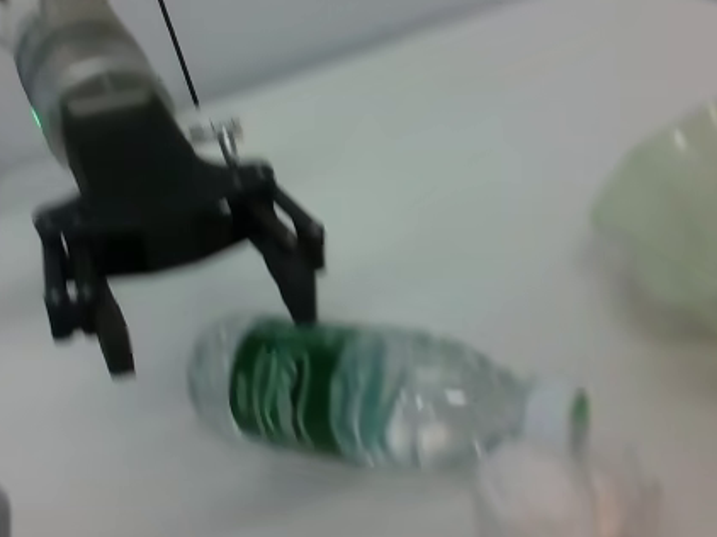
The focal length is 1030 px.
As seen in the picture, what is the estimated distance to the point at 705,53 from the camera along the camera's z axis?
737 mm

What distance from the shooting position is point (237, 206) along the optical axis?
40.9cm

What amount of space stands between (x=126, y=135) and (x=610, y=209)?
0.770 feet

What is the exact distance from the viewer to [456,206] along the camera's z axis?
63.9 cm

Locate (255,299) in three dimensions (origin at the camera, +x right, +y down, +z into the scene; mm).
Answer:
(-60, 19, 604)

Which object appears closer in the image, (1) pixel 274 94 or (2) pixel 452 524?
(2) pixel 452 524

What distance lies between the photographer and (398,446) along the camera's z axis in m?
0.429

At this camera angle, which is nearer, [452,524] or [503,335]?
[452,524]

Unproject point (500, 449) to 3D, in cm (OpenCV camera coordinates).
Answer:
(5.4, 6.9, 40.2)

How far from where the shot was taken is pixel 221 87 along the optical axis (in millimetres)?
910

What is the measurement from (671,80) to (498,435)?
388mm

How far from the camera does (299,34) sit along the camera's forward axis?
902mm

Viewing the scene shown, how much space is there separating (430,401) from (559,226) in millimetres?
204

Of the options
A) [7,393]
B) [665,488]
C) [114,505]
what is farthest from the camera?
[7,393]

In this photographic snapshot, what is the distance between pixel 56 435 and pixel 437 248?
0.775ft

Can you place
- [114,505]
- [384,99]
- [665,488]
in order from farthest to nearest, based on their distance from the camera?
[384,99] > [114,505] > [665,488]

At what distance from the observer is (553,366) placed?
492mm

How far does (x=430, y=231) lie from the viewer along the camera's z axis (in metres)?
0.621

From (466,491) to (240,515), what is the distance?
0.327ft

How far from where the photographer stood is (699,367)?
0.469 m

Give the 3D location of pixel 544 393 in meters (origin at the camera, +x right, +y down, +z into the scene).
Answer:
(0.072, 0.049, 0.411)

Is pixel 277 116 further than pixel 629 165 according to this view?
Yes

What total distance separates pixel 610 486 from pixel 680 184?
0.592 feet
